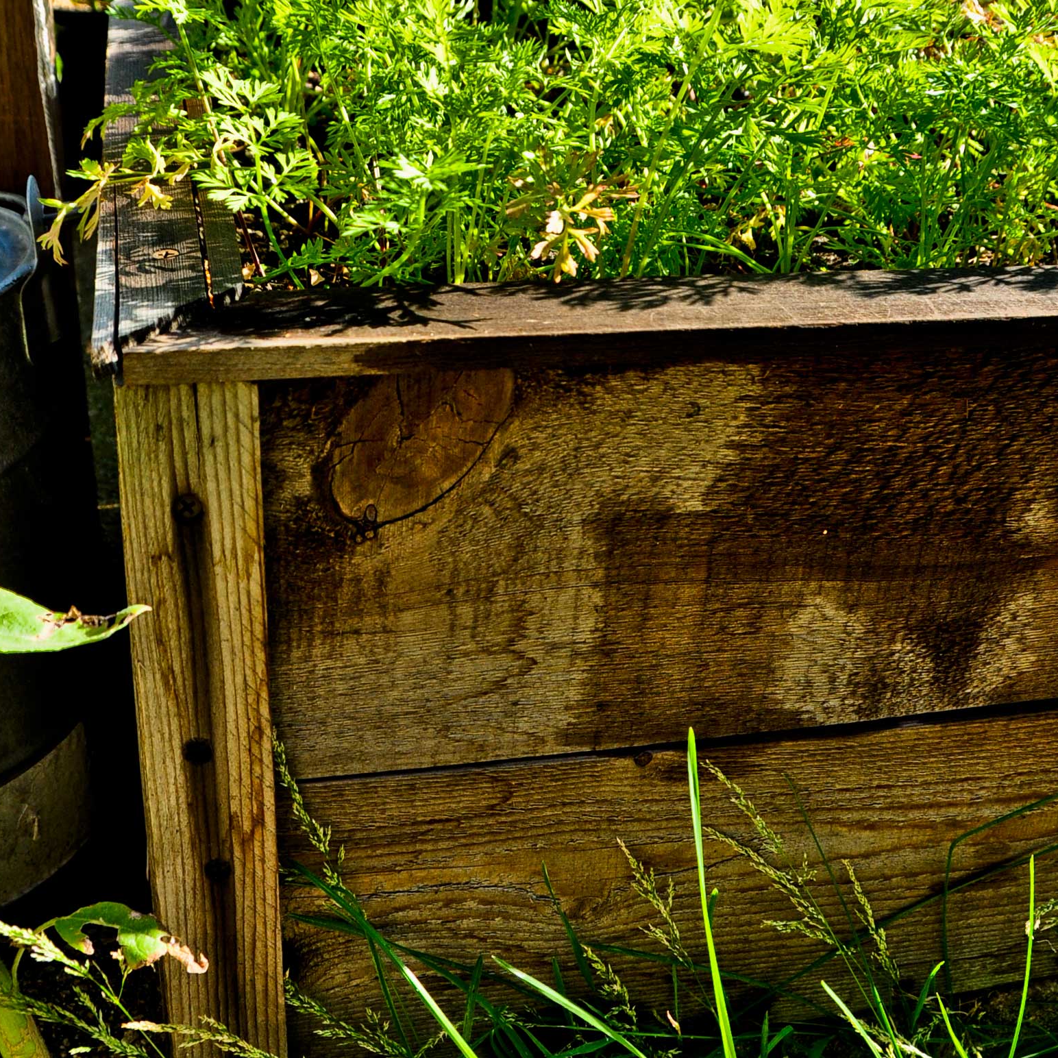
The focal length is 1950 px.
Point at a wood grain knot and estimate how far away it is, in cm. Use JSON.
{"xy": [414, 442], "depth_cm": 103.1}
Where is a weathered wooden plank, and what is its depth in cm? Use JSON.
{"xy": [203, 721], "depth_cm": 105.6}
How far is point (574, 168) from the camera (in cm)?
109.9
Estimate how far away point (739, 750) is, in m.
1.143
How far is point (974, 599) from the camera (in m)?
1.138
